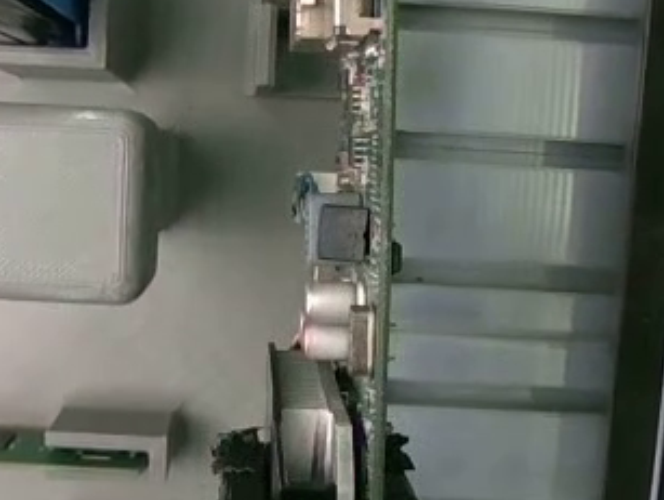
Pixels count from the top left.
Q: Less than 7 in from the camera: is that where the surface at (585, 269) is? Write 1 for yes and 0 for no.
A: 0
Q: Less than 4 in from the camera: is that where the surface at (487, 63) is? Write 1 for yes and 0 for no.
A: 0
Q: Less than 5 in from the camera: is that where the surface at (228, 286) is? Write 1 for yes and 0 for no.
A: 0
Q: Less than 10 in from the camera: is that where the surface at (122, 146) is? Write 1 for yes and 0 for no.
A: 1
Q: Less than 4.6 in from the camera: is that where the surface at (76, 466) is? Write 1 for yes and 0 for no.
A: 0
Q: Less than 20 in from the camera: is that where the surface at (329, 81) is? Write 1 for yes and 0 for no.
A: 1
